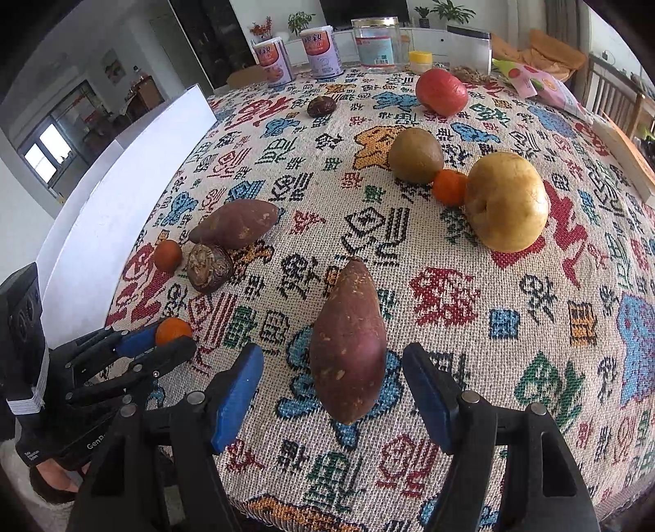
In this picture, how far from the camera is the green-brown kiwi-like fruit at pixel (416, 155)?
17.0 cm or so.
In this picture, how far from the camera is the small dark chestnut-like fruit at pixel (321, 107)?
28.0 cm or so.
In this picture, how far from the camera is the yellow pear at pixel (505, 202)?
11.4 cm or so.
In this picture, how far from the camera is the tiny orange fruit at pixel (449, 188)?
16.5 cm or so.
